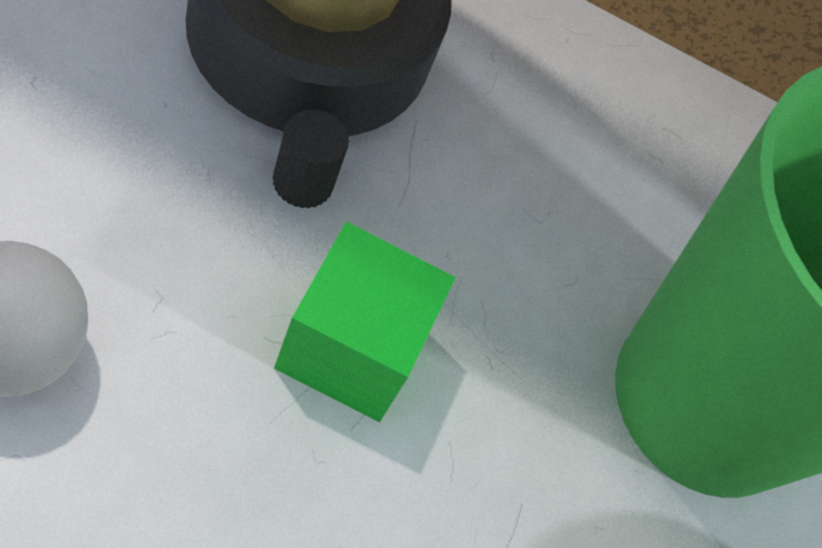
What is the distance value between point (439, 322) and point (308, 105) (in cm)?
7.7

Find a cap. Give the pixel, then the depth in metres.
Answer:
(310, 158), 0.325 metres

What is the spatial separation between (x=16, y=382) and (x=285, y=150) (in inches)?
4.02

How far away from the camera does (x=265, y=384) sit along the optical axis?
1.039ft

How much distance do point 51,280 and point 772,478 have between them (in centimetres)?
19.9

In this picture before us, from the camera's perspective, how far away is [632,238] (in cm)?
37.3

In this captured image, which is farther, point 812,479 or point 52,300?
point 812,479

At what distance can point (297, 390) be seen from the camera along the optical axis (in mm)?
318

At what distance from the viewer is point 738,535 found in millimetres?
331

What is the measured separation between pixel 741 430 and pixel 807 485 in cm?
7.3

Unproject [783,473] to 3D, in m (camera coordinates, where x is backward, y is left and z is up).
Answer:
(-0.302, -0.100, -0.054)

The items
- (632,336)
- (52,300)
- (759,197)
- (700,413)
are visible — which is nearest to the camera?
(759,197)

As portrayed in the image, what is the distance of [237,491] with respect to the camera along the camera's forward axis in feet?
0.986

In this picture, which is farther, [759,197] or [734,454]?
[734,454]

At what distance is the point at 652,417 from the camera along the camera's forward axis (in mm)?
320

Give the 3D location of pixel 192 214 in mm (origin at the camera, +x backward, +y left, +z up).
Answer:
(-336, 66, 18)

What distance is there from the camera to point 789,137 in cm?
28.6

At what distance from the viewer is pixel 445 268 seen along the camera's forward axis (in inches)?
13.75
